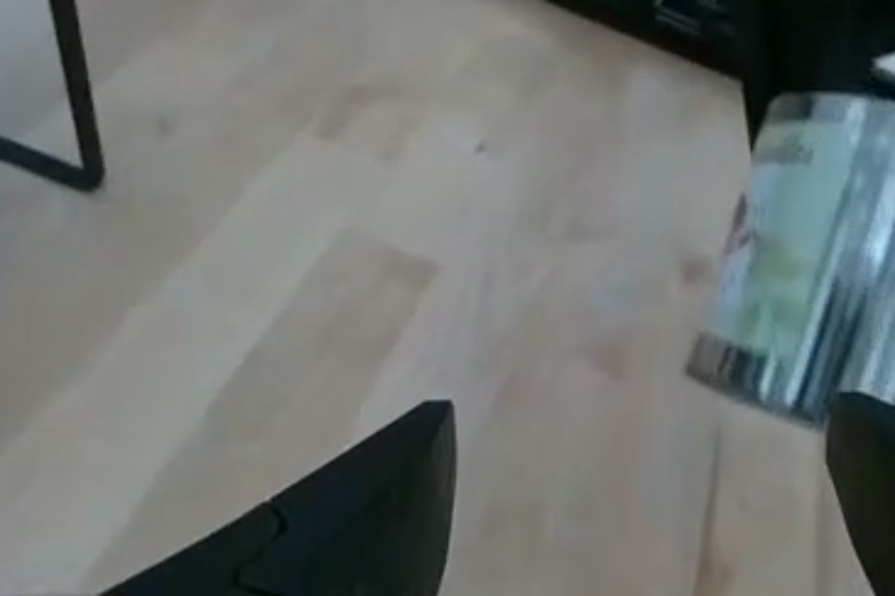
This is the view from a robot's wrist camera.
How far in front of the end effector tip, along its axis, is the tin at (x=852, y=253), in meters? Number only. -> 0.106
